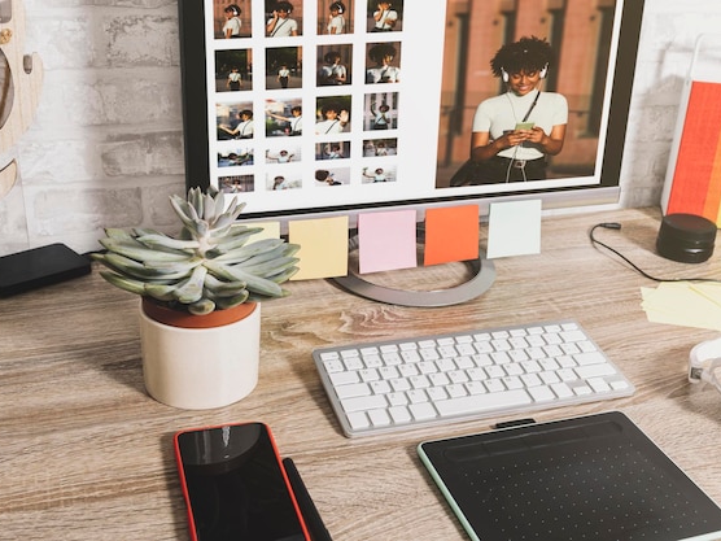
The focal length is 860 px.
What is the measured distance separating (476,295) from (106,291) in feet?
1.47

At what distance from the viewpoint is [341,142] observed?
963 millimetres

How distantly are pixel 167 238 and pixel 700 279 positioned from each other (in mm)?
710

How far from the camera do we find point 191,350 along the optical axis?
2.63 feet

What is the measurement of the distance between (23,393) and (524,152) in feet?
2.03

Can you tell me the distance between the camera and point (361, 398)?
83cm

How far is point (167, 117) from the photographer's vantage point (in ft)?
3.70

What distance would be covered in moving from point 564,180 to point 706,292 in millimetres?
232

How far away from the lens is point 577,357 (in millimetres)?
916

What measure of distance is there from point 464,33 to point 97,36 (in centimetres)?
45

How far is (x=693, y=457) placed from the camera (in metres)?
0.78

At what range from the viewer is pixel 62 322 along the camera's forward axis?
0.97m

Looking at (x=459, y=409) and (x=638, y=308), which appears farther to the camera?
(x=638, y=308)

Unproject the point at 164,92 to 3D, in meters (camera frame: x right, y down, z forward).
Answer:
(-0.25, -0.23, 1.11)

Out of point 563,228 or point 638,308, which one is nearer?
point 638,308

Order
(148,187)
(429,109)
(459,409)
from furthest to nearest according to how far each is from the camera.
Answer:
(148,187), (429,109), (459,409)

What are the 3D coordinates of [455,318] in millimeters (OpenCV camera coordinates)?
(112, 56, 1011)

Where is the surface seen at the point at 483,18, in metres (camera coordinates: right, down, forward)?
(0.14, -0.28, 0.95)

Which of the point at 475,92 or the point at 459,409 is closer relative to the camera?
the point at 459,409

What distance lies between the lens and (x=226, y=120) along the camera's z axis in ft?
3.00

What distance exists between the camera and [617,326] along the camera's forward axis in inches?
39.6

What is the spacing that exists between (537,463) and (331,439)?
7.3 inches

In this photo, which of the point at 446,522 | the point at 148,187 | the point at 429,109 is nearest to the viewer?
the point at 446,522
